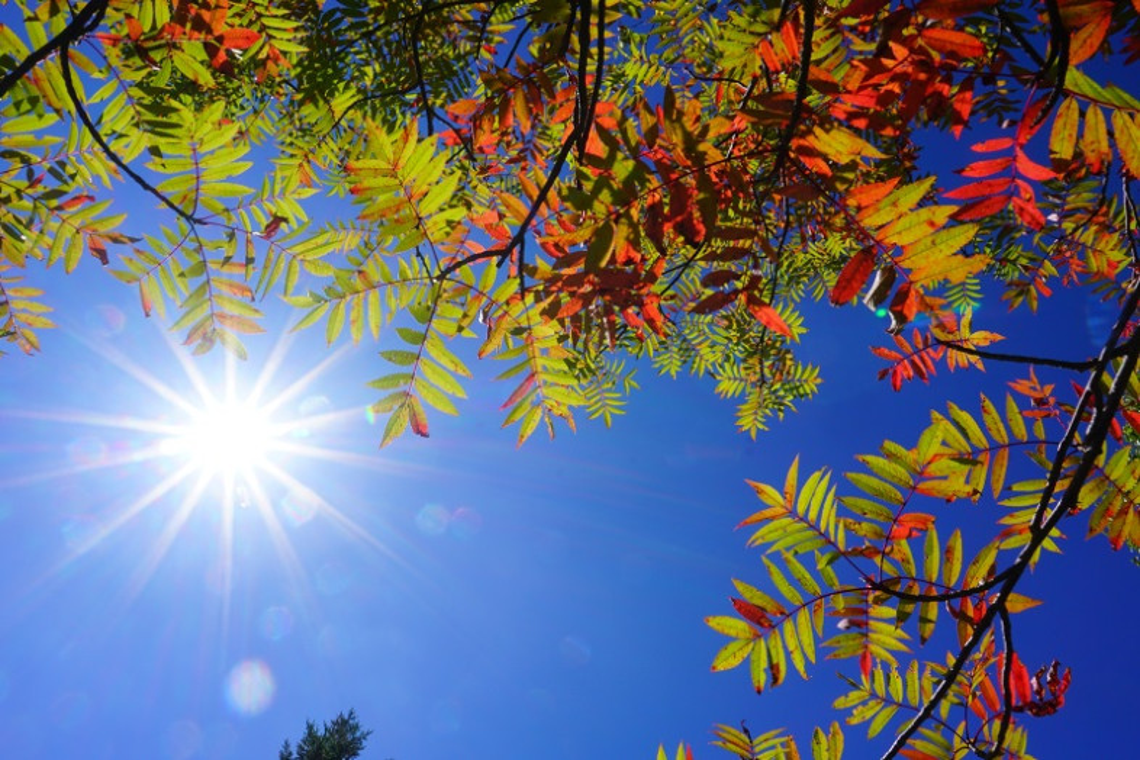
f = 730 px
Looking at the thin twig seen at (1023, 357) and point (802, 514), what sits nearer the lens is the thin twig seen at (1023, 357).
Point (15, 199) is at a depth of 840 mm.
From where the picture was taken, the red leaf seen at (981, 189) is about 600 mm away.
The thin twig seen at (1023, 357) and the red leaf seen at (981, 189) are 142 mm apart.
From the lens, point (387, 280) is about 695 mm away.
